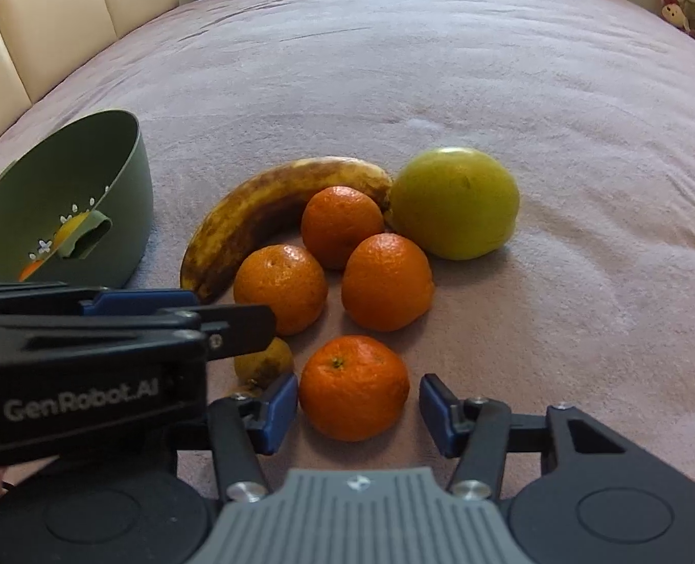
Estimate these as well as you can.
- estimated depth of pixel 116,268 (centimeters): 21
- pixel 642,115 camera range (centimeters): 28
- d(pixel 264,411, pixel 382,2) (centimeters): 79
- pixel 48,210–pixel 392,121 distance (centimeters): 32
- pixel 642,115 ↔ pixel 116,268 distance (centimeters): 47
- pixel 382,2 or pixel 48,210 nearer camera: pixel 48,210
